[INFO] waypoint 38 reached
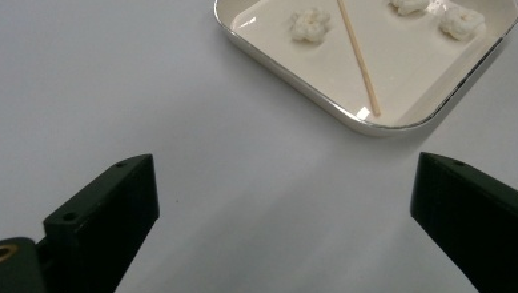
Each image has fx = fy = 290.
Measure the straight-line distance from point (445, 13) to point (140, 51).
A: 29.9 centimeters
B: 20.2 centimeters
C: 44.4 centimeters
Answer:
B
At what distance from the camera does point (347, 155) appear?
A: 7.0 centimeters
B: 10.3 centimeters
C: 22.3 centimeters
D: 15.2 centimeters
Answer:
D
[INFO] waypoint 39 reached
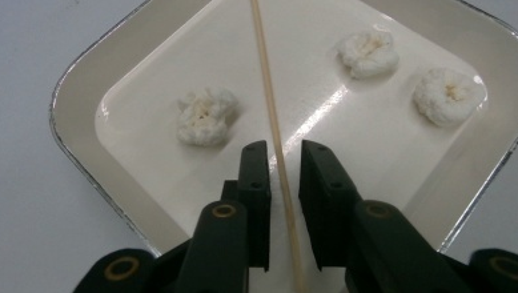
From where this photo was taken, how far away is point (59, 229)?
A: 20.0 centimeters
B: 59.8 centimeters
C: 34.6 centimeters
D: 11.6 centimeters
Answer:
D
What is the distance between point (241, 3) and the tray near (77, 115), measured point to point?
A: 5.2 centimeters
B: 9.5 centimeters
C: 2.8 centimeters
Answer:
B
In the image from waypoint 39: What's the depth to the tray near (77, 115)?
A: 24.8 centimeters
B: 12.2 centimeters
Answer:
B
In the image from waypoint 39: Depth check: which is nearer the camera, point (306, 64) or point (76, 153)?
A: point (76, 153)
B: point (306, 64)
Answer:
A
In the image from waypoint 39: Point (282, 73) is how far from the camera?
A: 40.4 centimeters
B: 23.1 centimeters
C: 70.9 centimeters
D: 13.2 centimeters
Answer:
D
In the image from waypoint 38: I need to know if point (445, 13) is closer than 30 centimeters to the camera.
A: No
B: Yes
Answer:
B
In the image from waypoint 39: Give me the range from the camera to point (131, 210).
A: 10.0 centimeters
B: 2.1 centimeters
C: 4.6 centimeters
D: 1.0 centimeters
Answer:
A
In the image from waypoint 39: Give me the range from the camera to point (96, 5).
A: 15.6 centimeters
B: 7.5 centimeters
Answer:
A
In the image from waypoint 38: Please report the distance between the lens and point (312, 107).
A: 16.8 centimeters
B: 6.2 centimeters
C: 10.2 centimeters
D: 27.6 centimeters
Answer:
A
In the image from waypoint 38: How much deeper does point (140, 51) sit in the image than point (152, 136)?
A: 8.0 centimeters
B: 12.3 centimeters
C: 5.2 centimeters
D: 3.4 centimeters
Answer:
D
